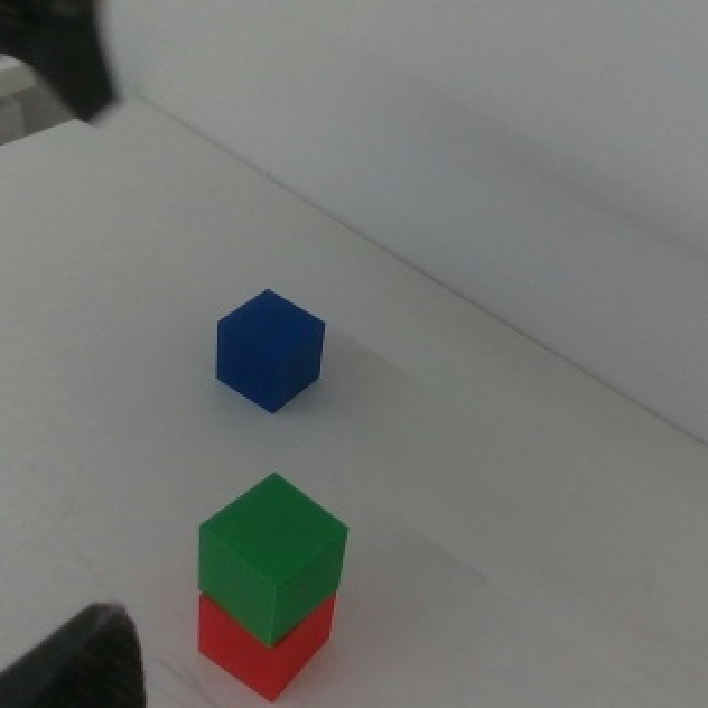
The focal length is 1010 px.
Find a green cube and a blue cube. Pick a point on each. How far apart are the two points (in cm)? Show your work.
Green cube: pixel (274, 538), depth: about 46.7 cm
Blue cube: pixel (269, 332), depth: about 64.2 cm
Gap in the image plane: about 11.0 cm
Depth gap = 64.2 - 46.7 = 17.5 cm
Total distance = sqrt(gap in the image plane^2 + depth gap^2) = sqrt(11.0^2 + 17.5^2) = 20.7 cm
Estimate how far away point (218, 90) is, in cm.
84.5
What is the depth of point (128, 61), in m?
0.90
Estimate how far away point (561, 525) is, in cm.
63.7
